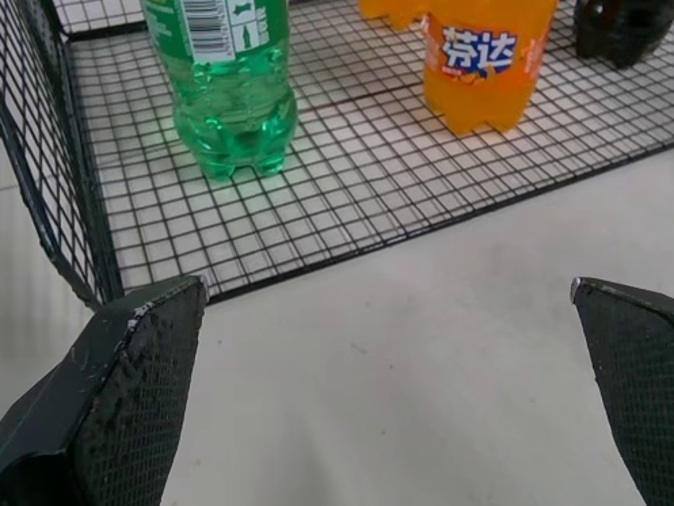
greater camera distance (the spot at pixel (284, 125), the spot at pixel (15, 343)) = the spot at pixel (284, 125)
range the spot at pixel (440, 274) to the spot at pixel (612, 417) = 150 millimetres
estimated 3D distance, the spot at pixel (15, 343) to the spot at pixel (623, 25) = 365 millimetres
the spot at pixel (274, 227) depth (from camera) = 261 millimetres
